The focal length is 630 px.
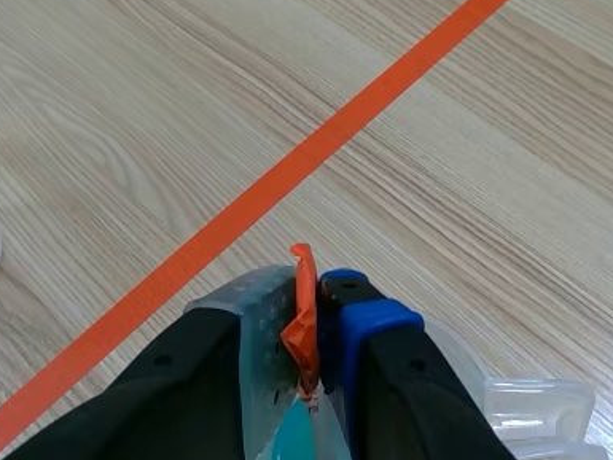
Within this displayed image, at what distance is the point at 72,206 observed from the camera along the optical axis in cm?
38.6

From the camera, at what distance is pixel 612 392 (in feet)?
0.912

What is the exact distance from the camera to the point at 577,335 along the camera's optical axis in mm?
294

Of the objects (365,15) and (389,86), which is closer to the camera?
(389,86)

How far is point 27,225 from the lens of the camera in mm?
385

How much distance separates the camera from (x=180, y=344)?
0.094m

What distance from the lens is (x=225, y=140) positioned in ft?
1.278

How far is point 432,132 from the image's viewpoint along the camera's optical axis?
365mm

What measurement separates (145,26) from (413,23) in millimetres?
183

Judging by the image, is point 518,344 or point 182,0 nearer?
point 518,344

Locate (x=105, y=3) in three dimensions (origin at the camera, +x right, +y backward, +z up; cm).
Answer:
(-14.0, -46.6, 15.9)

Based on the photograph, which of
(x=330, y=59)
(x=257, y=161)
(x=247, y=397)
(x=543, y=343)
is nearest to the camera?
(x=247, y=397)

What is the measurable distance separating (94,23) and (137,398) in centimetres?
43.2

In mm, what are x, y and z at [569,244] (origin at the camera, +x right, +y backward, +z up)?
(138, -317, -7)

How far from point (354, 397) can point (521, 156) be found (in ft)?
0.912

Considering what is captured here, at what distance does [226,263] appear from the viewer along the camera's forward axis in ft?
1.144

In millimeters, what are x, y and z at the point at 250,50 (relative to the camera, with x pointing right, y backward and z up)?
(-35, -421, 116)

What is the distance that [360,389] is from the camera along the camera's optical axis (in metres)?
0.101

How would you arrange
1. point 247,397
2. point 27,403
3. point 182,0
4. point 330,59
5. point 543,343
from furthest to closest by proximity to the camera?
point 182,0, point 330,59, point 27,403, point 543,343, point 247,397

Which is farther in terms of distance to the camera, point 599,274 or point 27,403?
point 27,403

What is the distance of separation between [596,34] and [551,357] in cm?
21.1

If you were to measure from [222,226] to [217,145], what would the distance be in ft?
0.187

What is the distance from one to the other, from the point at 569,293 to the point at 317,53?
0.218 meters
